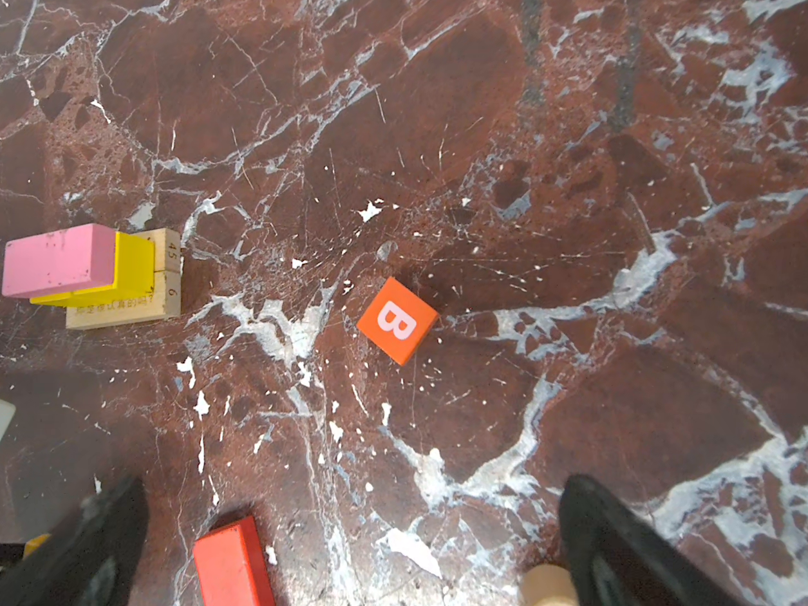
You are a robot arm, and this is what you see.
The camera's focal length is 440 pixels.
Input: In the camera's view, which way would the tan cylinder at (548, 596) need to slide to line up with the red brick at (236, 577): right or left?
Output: left
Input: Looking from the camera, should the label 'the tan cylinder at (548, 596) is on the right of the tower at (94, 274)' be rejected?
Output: no
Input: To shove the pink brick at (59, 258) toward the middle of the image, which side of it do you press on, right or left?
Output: left
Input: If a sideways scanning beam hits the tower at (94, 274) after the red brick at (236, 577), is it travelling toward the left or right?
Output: left
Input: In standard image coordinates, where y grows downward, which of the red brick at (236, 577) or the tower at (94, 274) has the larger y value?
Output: the red brick
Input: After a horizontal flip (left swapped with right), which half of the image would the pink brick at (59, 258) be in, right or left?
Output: right
